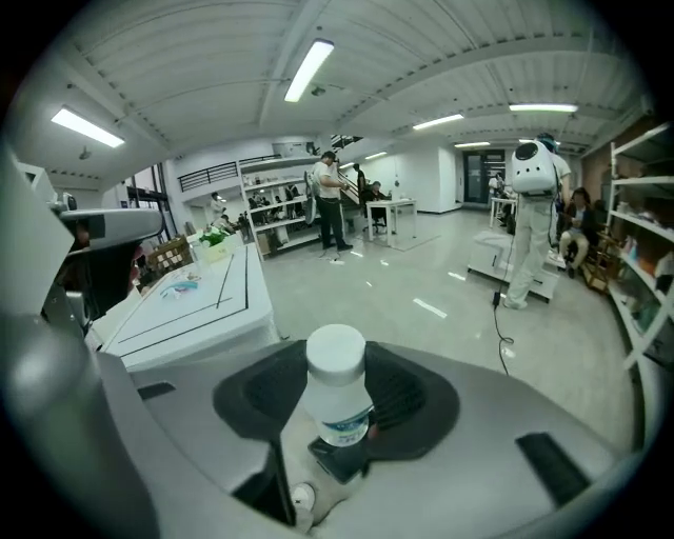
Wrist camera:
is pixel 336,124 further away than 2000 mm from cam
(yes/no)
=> Yes
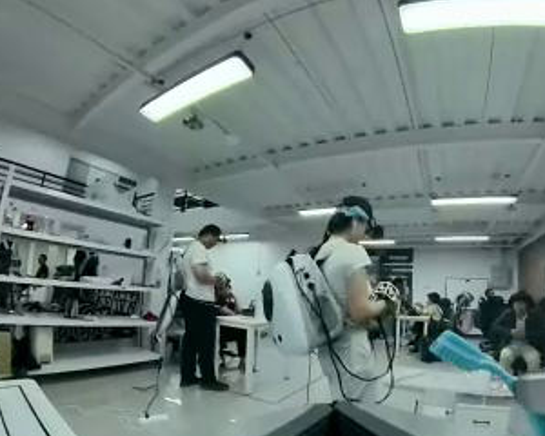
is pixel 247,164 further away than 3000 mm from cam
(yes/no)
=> Yes
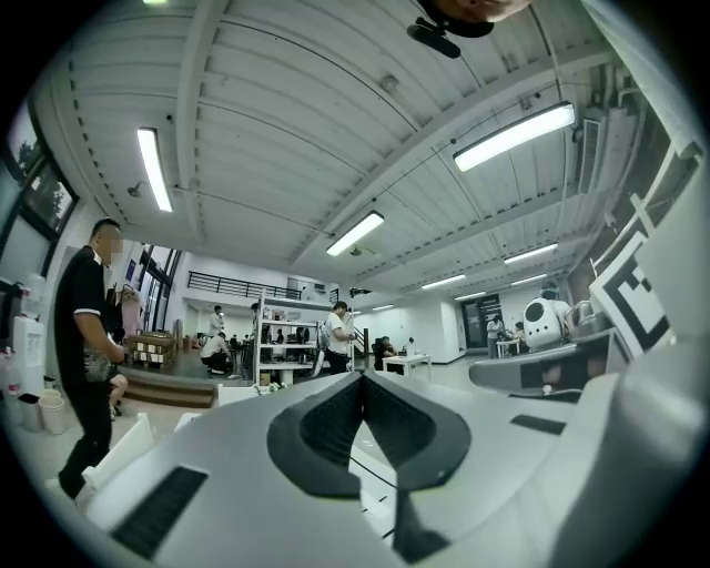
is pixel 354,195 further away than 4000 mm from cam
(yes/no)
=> No
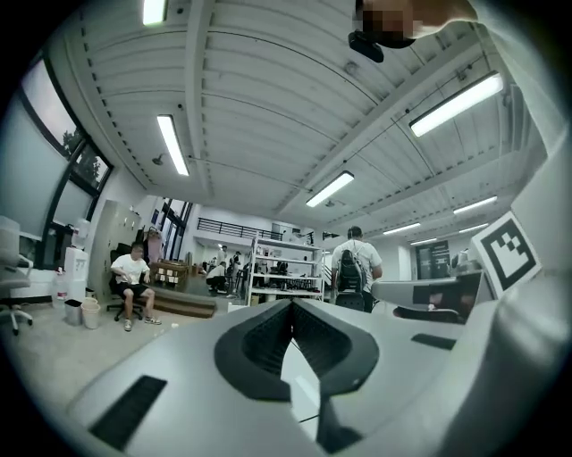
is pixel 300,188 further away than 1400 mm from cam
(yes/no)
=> Yes
